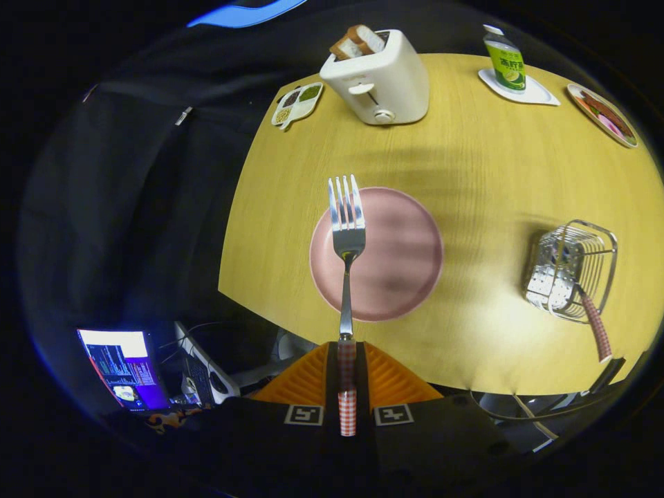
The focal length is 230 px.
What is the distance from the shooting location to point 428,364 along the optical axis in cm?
26.6

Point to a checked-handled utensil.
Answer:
[595, 324]

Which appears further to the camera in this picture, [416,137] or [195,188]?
[195,188]

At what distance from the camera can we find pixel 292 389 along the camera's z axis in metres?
0.084

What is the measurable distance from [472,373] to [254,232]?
0.536m

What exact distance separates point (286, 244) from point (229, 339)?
1000mm

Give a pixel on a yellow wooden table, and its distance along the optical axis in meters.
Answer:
(489,180), 0.242 meters

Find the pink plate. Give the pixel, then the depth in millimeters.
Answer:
(398,256), 308 millimeters

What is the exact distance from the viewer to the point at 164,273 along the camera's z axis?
31.35 inches

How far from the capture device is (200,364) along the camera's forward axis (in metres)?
0.719

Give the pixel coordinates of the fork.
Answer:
(348,236)

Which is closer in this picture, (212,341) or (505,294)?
(505,294)

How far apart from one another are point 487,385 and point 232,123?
1.217 m

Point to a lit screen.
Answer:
(123, 366)

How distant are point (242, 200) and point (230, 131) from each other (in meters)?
0.538

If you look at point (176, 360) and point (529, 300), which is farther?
point (176, 360)

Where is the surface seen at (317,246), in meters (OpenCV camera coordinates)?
(-0.023, -0.005, 0.370)

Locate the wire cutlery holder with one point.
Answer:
[569, 270]

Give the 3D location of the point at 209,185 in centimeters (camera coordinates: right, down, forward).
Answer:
(-52.7, -31.5, 83.3)

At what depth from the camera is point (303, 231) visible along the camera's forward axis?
425 mm

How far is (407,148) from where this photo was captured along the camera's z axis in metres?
0.319

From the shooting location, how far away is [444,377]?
24.7cm

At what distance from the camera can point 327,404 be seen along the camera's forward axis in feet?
0.234
